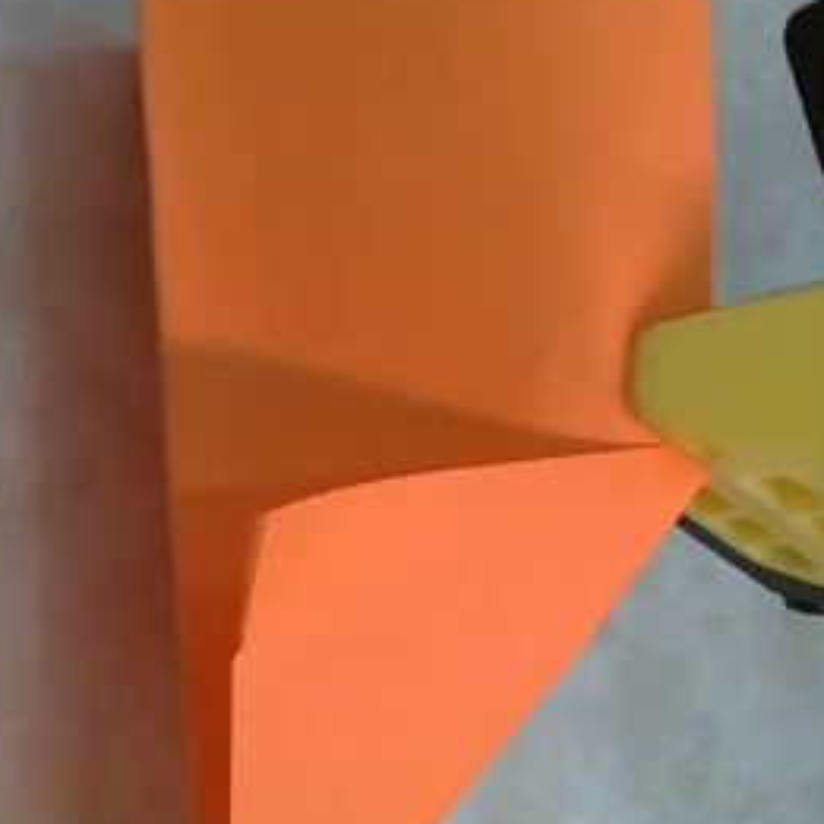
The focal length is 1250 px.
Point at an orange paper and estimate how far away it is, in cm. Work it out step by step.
Location: (427, 67)
Edge pixels: (171, 477), (663, 447)
Size in pixels = √((663 − 171)² + (477 − 447)²) = 493 px
Physical size ≈ 7.3 cm
Distance = focal length × physical size / size in pixels = 1250 × 7.3 / 493 = 18.5 cm
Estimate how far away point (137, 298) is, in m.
0.26
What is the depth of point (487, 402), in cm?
18.1
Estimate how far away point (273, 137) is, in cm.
18.8
